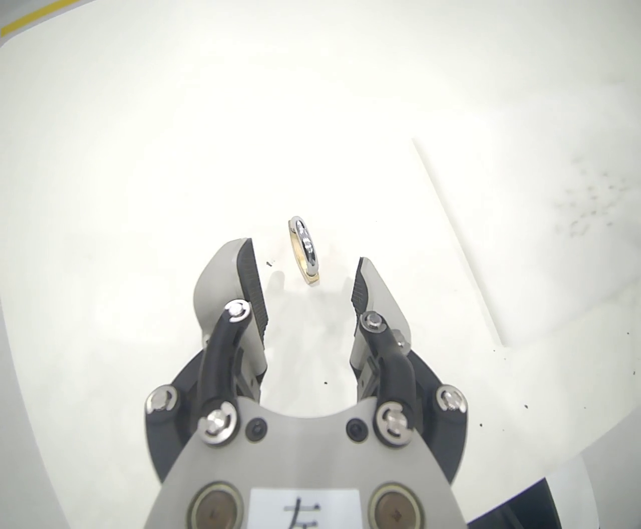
Query: Estimate the camera's range to pixel (120, 406).
Result: Estimated at 17.5 cm.
Query: How far apart, point to point, are pixel (87, 424) and pixel (120, 406)?
Result: Approximately 3.3 cm.
Query: Tell me the distance between pixel (80, 39) and pixel (544, 133).
Result: Somewhere around 46.4 cm.
Query: Do you think pixel (544, 133) or pixel (386, 338) is closer to the camera?
Result: Closer: pixel (386, 338)
Query: Is it pixel (542, 106) or pixel (87, 424) that's farther from the camera?
Result: Probably pixel (542, 106).
Query: Is distance camera to pixel (80, 39) smaller than 9 cm?
Result: No.
